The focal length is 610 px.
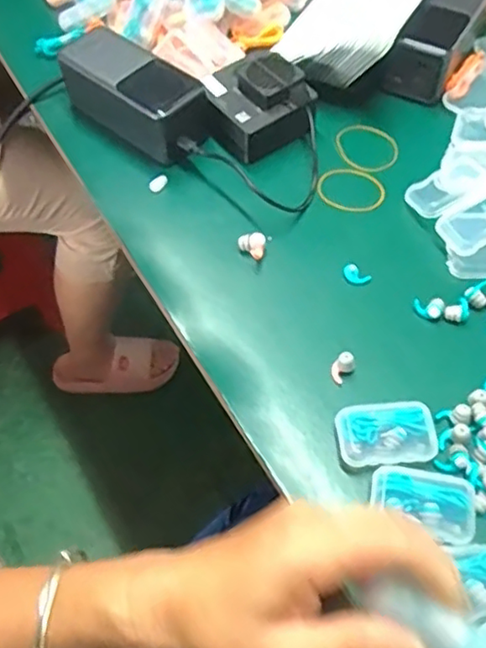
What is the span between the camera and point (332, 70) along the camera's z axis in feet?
1.636

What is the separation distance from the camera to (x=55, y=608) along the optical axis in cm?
26.7

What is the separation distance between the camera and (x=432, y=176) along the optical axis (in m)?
0.469

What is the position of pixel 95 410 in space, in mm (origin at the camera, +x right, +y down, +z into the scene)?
(-299, 175, 1203)

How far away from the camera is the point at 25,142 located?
0.743 meters

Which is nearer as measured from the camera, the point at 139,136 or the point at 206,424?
the point at 139,136

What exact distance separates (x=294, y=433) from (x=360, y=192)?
20.5 centimetres

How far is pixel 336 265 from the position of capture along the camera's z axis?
1.439 ft

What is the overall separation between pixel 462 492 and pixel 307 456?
0.288ft

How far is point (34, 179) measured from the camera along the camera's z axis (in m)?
0.787

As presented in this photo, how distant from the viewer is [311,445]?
1.199 feet

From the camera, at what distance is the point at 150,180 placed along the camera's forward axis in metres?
0.484

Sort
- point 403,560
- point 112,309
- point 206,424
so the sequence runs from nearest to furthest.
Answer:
point 403,560 → point 112,309 → point 206,424

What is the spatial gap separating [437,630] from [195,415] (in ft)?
3.155

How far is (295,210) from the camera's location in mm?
467

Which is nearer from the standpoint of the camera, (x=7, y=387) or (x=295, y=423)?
(x=295, y=423)

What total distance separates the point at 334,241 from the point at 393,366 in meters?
0.109

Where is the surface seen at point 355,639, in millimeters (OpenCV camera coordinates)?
(43, 121, 228)

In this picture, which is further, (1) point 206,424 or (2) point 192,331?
(1) point 206,424

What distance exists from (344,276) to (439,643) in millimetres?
253

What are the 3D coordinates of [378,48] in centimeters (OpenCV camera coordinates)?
(10.4, -21.2, 48.4)

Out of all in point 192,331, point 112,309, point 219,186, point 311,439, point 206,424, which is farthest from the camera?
point 206,424

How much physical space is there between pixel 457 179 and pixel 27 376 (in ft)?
3.220
